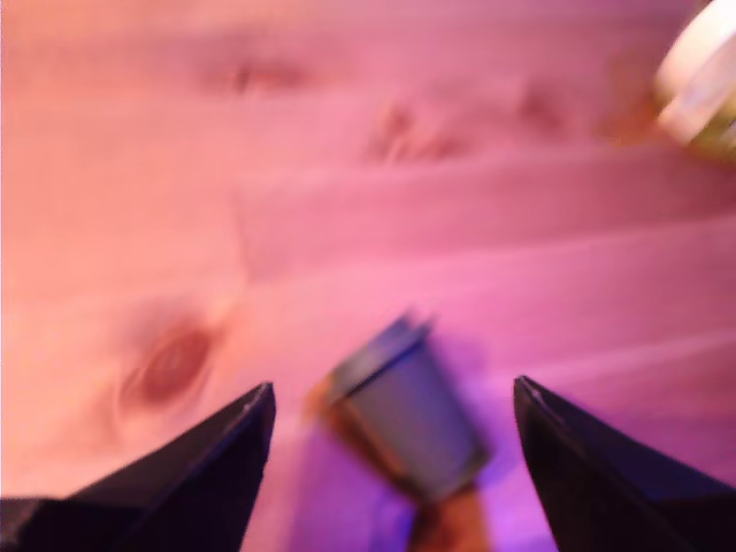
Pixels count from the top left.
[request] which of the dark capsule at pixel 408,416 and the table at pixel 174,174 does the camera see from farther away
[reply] table
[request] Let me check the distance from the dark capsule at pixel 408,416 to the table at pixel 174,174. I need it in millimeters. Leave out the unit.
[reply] 122
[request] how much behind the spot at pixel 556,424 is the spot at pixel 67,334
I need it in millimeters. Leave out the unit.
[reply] 51
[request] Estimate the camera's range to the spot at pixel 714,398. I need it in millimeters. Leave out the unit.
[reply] 166
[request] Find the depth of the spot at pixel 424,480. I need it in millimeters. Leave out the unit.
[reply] 133
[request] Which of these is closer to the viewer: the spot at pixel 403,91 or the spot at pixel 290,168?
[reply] spot at pixel 290,168
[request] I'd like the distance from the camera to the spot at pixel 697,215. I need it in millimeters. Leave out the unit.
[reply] 207
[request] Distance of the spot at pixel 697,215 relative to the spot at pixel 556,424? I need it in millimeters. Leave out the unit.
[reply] 152
